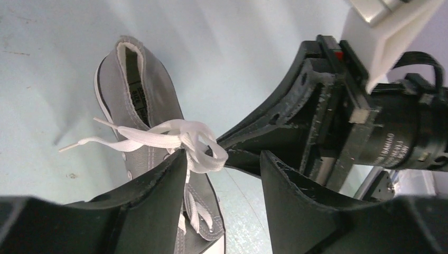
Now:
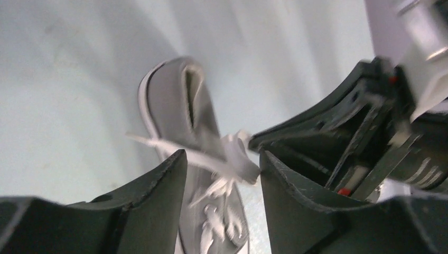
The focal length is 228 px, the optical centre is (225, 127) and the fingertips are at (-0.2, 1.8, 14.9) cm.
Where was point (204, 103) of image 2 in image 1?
[160, 90]
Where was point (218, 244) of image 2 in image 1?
[179, 236]
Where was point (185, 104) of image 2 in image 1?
[126, 83]
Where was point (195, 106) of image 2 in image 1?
[144, 88]
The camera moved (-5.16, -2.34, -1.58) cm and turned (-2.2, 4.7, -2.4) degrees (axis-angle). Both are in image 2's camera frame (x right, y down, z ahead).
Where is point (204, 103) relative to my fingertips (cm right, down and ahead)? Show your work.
Same point in image 1: (160, 90)
Lens distortion: small
Corrected for the turn = (160, 90) rotated by (2.2, -4.7, 2.4) degrees = (141, 77)
Disparity in x = 141 - 204 = -63 px
Pixels from centre = 141 - 225 = -84 px
Depth = (focal length · move right - pixels from centre · move ahead) / disparity = (228 · (-5.16) - (-84) · (-1.58)) / (-63) = (-1176.48 - 132.72) / (-63) = -1309.2 / (-63) = 20.8 cm
Right of the camera = (x - centre x) · depth / focal length = (204 - 225) · 20.8 / 228 = -1.9 cm
Down from the camera = (y - centre y) · depth / focal length = (103 - 127) · 20.8 / 228 = -2.2 cm
From the fingertips = (right, down, depth) - fingertips = (-1.9, -2.2, 20.8) - (-0.2, 1.8, 14.9) = (-1.7, -4.0, 5.9) cm
Would the fingertips close on that exact spot? no
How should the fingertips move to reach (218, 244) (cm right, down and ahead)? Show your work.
Same point in image 1: (179, 236)
Lens distortion: small
Corrected for the turn = (179, 236) rotated by (2.2, -4.7, 2.4) degrees = (156, 225)
Disparity in x = 156 - 218 = -62 px
Pixels from centre = 156 - 225 = -69 px
Depth = (focal length · move right - pixels from centre · move ahead) / disparity = (228 · (-5.16) - (-69) · (-1.58)) / (-62) = (-1176.48 - 109.02) / (-62) = -1285.5 / (-62) = 20.7 cm
Right of the camera = (x - centre x) · depth / focal length = (218 - 225) · 20.7 / 228 = -0.6 cm
Down from the camera = (y - centre y) · depth / focal length = (244 - 127) · 20.7 / 228 = 10.6 cm
From the fingertips = (right, down, depth) - fingertips = (-0.6, 10.6, 20.7) - (-0.2, 1.8, 14.9) = (-0.4, 8.8, 5.8) cm
Would the fingertips close on that exact spot? no
